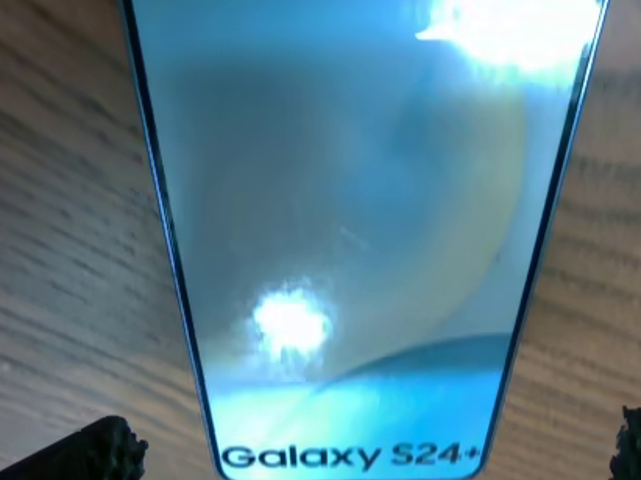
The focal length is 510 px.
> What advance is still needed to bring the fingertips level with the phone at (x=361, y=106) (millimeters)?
17 millimeters forward.
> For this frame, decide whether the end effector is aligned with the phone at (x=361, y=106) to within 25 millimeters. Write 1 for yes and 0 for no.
0
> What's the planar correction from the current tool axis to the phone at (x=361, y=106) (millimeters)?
3 millimeters left, 59 millimeters up.
